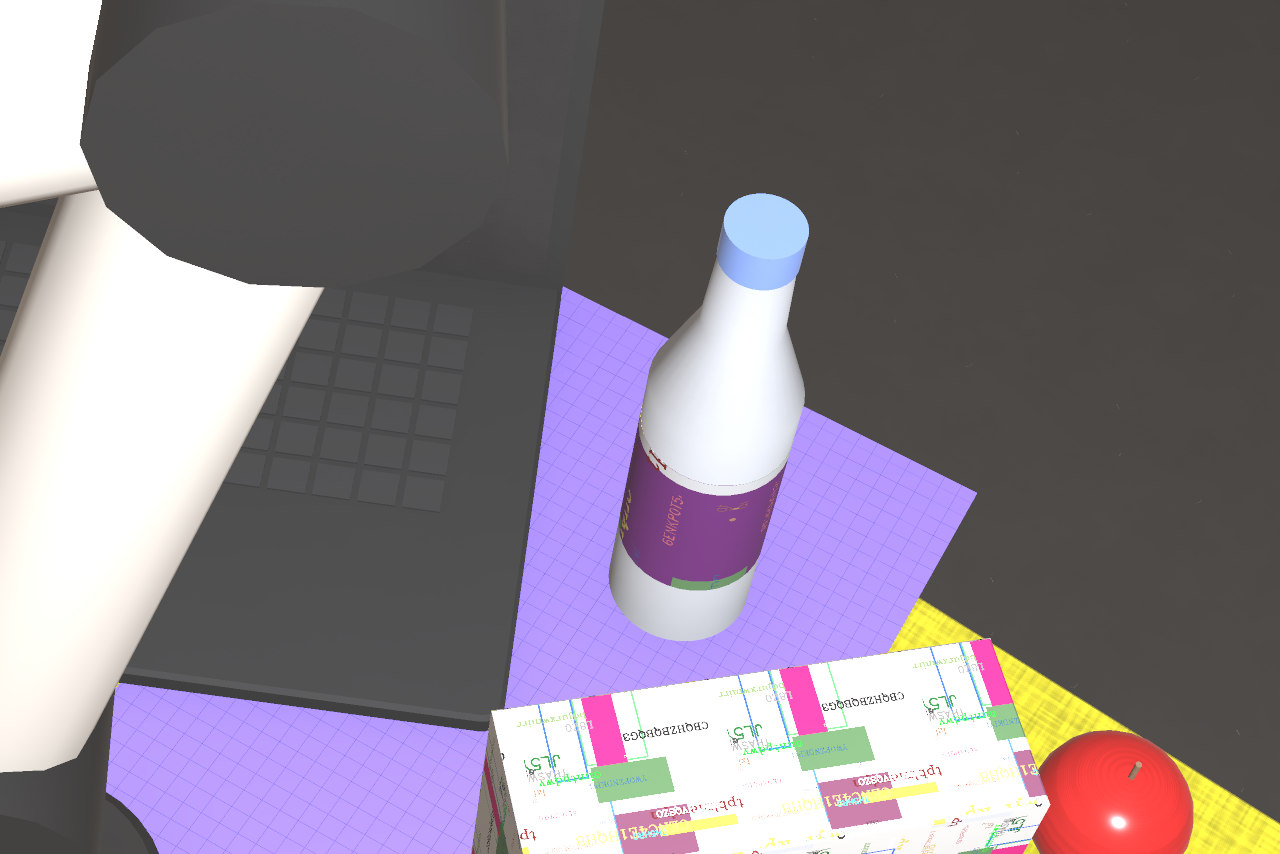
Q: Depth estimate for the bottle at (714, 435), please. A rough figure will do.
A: 88 cm.
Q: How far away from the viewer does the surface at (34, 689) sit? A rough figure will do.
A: 67 cm.
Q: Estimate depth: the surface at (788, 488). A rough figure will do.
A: 105 cm.
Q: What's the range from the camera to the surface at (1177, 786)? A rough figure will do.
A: 92 cm.
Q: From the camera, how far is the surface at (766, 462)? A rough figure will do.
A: 90 cm.
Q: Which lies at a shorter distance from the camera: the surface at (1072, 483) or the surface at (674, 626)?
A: The surface at (674, 626).
